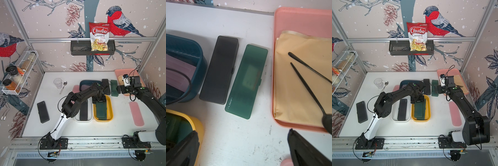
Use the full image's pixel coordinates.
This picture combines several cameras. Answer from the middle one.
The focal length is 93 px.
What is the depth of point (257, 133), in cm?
24.3
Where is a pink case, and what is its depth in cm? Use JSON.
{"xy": [171, 61], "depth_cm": 28.1}
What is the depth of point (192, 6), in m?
0.376
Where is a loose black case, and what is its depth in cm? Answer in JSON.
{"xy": [220, 70], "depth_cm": 26.8}
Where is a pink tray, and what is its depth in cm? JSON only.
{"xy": [311, 19], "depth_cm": 33.6}
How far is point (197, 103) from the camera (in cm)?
26.8
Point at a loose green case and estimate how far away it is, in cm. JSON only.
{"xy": [246, 81], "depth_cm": 25.9}
